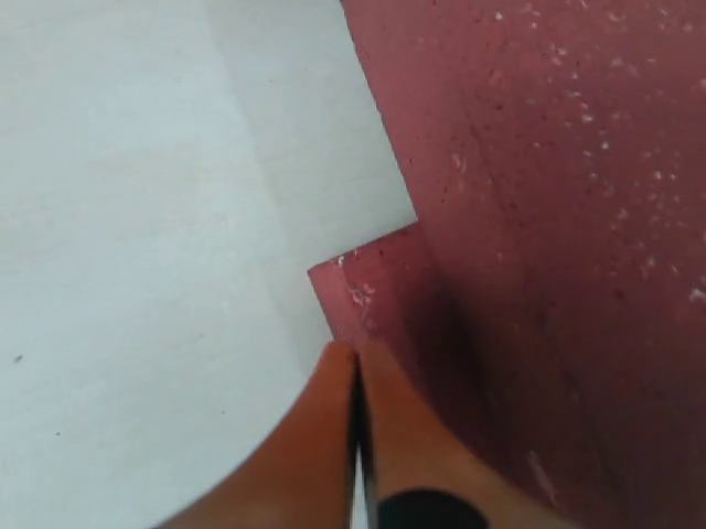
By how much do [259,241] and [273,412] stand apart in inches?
2.64

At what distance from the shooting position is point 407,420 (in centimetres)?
8.3

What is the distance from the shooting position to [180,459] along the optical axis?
7.79 inches

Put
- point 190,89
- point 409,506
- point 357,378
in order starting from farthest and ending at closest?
point 190,89
point 357,378
point 409,506

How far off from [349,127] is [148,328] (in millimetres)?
118

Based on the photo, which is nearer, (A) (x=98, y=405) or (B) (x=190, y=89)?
(A) (x=98, y=405)

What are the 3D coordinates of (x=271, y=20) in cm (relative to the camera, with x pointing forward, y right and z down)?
(24.0, -3.5, -9.6)

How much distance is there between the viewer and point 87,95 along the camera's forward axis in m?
0.213

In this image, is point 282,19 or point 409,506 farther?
point 282,19

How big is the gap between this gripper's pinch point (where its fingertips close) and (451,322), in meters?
0.072

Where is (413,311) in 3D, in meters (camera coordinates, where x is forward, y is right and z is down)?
(0.181, 0.020, 0.024)

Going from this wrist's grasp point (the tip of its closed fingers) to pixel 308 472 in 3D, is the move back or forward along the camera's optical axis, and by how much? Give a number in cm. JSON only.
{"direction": "back", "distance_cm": 5.0}

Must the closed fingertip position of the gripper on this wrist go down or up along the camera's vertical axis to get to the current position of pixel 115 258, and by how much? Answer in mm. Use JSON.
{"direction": "up", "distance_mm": 25}

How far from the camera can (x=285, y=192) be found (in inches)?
8.96

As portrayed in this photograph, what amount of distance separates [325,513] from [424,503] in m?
0.011

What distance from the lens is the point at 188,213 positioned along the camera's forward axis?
215mm

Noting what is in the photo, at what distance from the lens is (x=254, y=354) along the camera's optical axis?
212 millimetres

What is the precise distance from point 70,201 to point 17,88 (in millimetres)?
47

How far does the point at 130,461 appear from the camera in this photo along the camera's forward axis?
0.634 feet

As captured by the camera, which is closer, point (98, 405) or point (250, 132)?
point (98, 405)

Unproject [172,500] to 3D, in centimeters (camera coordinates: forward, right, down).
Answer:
(19.5, -6.4, 9.3)

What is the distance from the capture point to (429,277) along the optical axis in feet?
0.608

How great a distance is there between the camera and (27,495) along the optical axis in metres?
0.183

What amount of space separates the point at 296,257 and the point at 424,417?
0.145m

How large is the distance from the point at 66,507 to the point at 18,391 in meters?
0.042

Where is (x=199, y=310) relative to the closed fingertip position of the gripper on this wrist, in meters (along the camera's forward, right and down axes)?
(0.089, -0.060, -0.005)

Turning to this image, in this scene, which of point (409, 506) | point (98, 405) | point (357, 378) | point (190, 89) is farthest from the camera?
point (190, 89)
